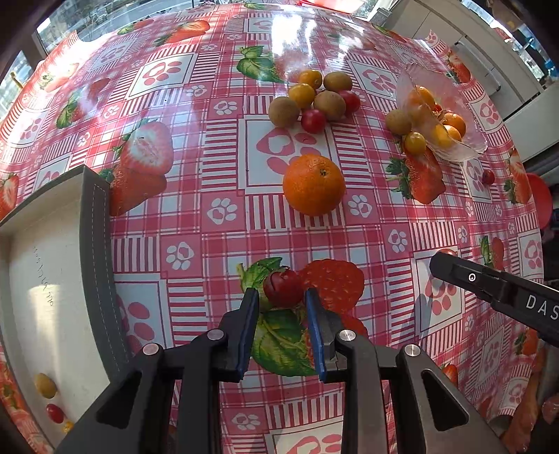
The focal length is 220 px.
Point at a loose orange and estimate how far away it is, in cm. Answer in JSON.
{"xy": [313, 184], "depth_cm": 11.6}
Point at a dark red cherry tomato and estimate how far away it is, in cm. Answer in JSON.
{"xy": [283, 287], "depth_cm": 11.6}
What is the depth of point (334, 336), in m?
0.079
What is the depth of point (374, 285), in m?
0.142
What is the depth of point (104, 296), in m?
0.101
